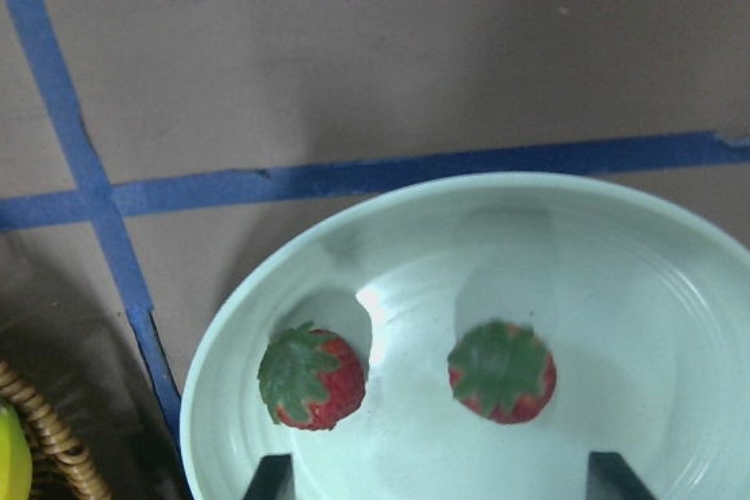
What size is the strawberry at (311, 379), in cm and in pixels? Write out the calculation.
Actual span ≈ 3.2 cm
Edge pixels: (311, 323), (311, 429)
Span in pixels = 429 − 323 = 106 px
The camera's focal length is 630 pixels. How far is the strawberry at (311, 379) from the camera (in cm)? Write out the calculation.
Depth = focal length × actual span / span in pixels = 630 × 3.2 / 106 = 19.0 cm
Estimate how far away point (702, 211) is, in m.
0.18
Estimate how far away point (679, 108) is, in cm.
16.5
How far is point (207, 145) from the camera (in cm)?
17.4
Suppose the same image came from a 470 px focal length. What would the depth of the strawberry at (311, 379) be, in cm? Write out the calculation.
Depth = focal length × actual span / span in pixels = 470 × 3.2 / 106 = 14.2 cm
